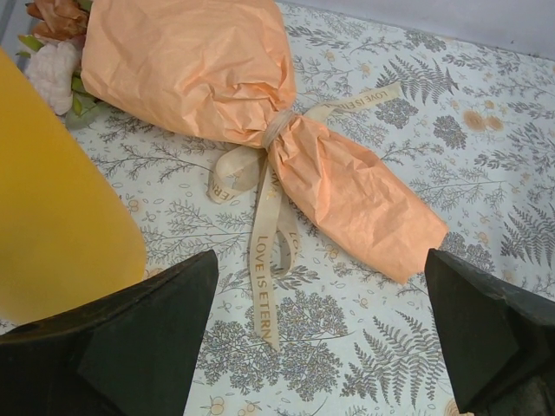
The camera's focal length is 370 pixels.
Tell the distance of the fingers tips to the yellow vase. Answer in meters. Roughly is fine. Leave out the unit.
0.16
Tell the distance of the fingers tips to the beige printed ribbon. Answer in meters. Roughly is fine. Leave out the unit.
0.32
